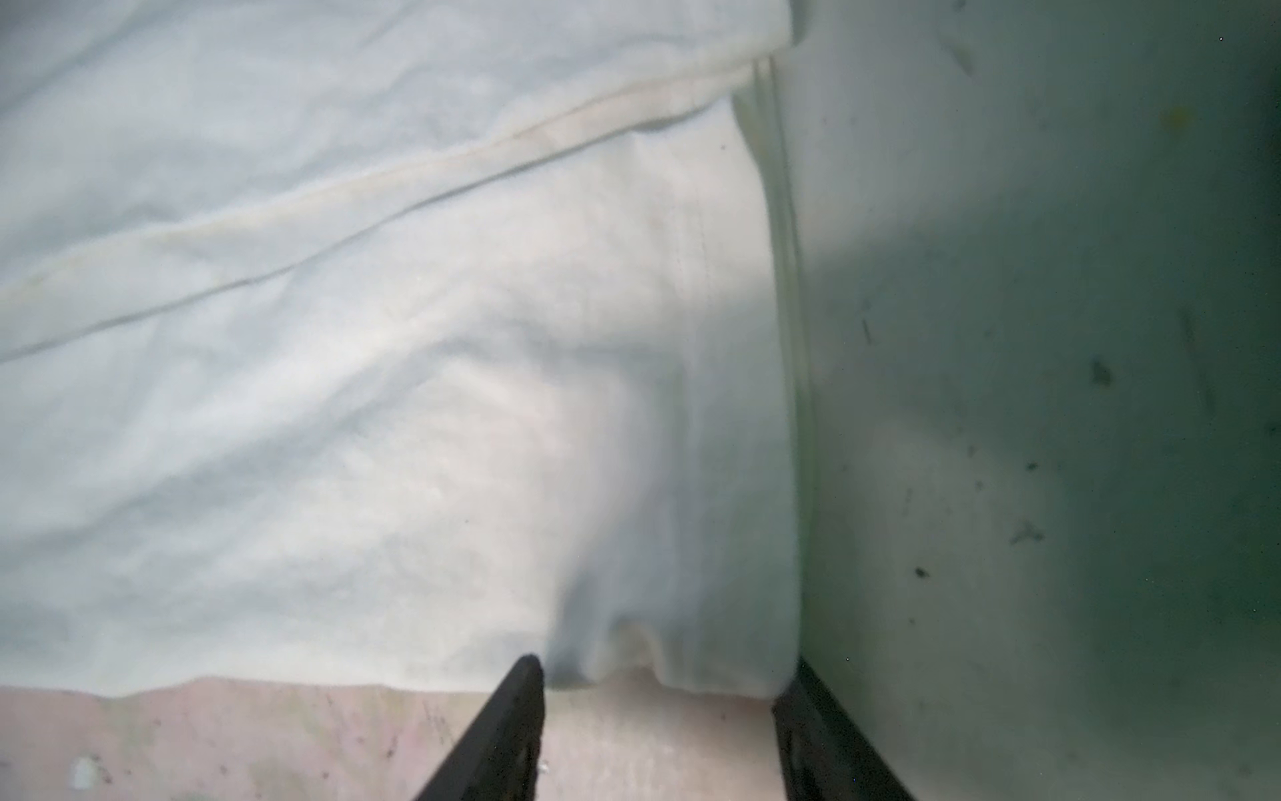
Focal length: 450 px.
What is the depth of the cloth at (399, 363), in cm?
10.9
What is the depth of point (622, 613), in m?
0.097
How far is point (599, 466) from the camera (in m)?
0.101
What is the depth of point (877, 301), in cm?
9.5
